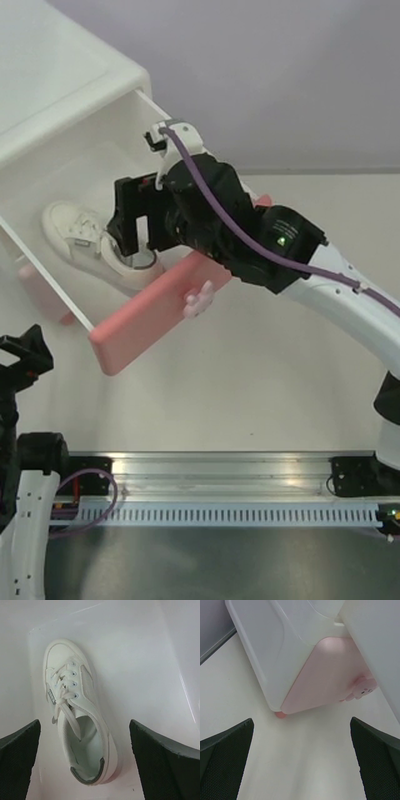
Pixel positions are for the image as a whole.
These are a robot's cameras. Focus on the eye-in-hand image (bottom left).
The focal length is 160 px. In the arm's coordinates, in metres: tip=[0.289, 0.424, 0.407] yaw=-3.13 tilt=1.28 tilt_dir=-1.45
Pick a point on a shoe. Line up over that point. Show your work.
Shoe: at (76, 721)
Where the gripper would land: (97, 733)
Error right in the picture ~ -0.025 m
Error up in the picture ~ 0.015 m
Picture right, in the arm's axes = (cos(yaw), sin(yaw)) = (cos(-3.13), sin(-3.13)) = (-1.000, -0.012)
Picture up, in the arm's axes = (-sin(yaw), cos(yaw)) = (0.012, -1.000)
Move = error right * picture right + error up * picture up = -0.025 * (-1.000, -0.012) + 0.015 * (0.012, -1.000) = (0.025, -0.015) m
Goal = tip + move = (0.289, 0.424) + (0.025, -0.015) = (0.314, 0.409) m
Length of the move = sqrt(0.025**2 + (-0.015)**2) = 0.029 m
Lined up before moving (within 0.02 m)? 0.029 >= 0.02, so no
